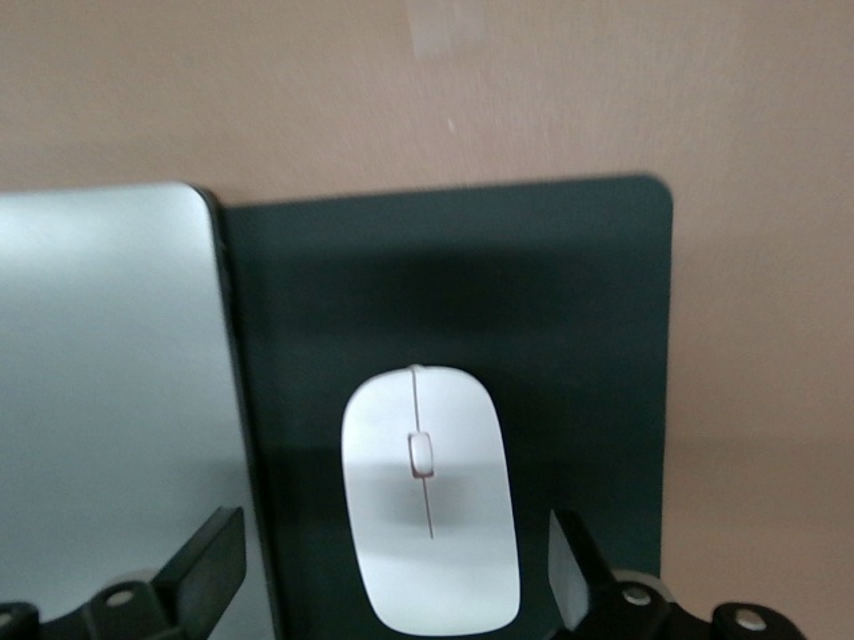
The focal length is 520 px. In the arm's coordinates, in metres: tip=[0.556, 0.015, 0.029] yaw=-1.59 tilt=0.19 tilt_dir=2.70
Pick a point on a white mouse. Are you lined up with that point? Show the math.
White mouse: pixel (427, 499)
Going straight down, the gripper lands at: (408, 478)
Offset right in the image ≈ 0.007 m
Offset up in the image ≈ -0.008 m
Image right, in the arm's axes = (cos(yaw), sin(yaw)) = (cos(-1.59), sin(-1.59)) = (-0.019, -1.000)
Image up, in the arm's axes = (-sin(yaw), cos(yaw)) = (1.000, -0.019)
Move = offset right · image right + offset up · image up = 0.007 · (-0.019, -1.000) + (-0.008) · (1.000, -0.019) = (-0.008, -0.007) m
Goal = tip + move = (0.556, 0.015) + (-0.008, -0.007) = (0.548, 0.008) m
Length of the move = √((-0.008)² + (-0.007)²) = 0.011 m
Lined up (within 0.02 m)? 0.011 < 0.02, so yes
